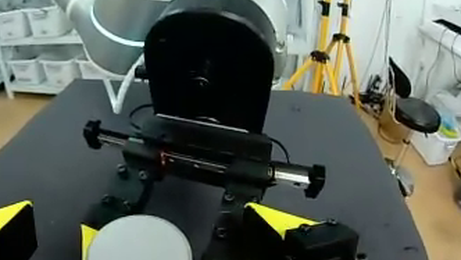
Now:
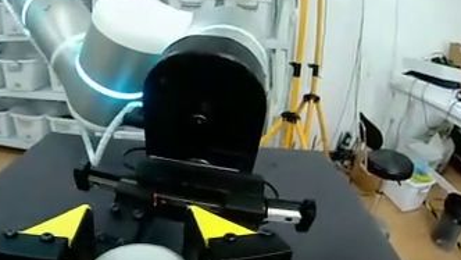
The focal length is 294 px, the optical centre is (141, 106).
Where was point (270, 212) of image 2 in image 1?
[277, 176]
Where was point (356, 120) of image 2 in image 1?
[385, 64]
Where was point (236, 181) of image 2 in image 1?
[244, 143]
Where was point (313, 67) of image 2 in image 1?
[342, 6]
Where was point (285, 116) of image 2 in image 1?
[314, 55]
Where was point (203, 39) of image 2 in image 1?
out of view
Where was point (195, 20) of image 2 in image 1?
out of view
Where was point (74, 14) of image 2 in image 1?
out of view
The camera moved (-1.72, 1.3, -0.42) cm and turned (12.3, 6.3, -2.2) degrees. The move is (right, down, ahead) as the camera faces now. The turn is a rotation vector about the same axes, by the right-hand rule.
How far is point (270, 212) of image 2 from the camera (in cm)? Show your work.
Same point in image 1: (277, 176)
Lens distortion: too large to triangulate
Depth ~ 14.7 cm
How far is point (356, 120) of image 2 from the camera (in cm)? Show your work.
Same point in image 1: (385, 64)
Lens distortion: too large to triangulate
Depth ~ 204.3 cm
